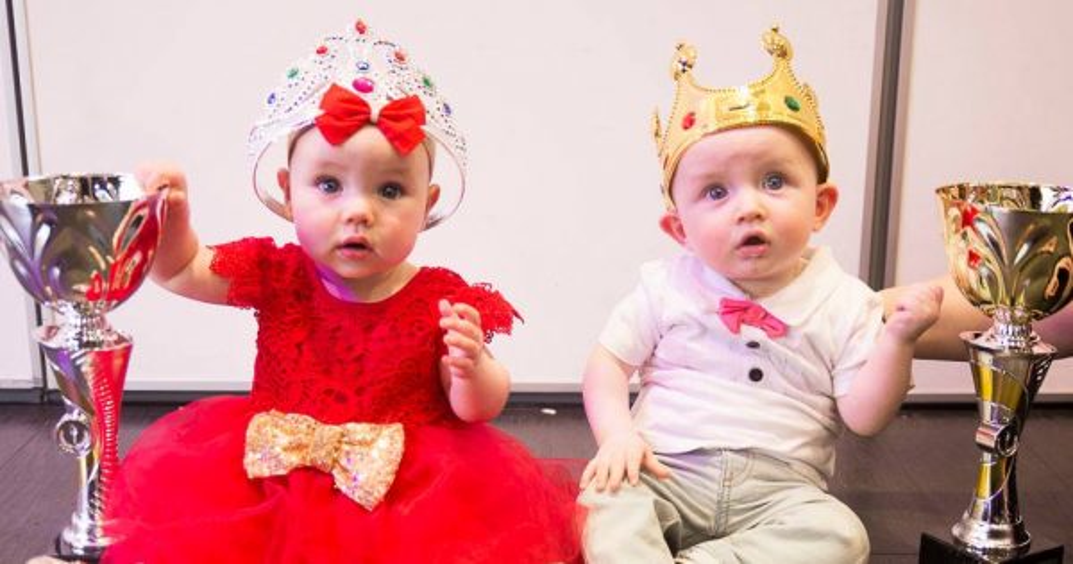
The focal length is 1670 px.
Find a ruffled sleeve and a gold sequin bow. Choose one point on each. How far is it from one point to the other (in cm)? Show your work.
Ruffled sleeve: pixel (481, 303), depth ≈ 137.8 cm
Gold sequin bow: pixel (326, 452), depth ≈ 132.9 cm
Gap in the image plane ≈ 17.0 cm
Depth gap = 137.8 - 132.9 = 4.9 cm
Straight-line distance = √(gap in the image plane² + depth gap²) = √(17.0² + 4.9²) = 17.7 cm
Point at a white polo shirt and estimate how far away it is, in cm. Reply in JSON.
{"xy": [746, 362], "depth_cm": 142.9}
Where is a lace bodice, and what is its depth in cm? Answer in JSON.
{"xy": [347, 339], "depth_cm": 137.4}
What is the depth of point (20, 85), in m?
1.858
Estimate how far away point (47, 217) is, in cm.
124.0
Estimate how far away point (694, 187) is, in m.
1.402
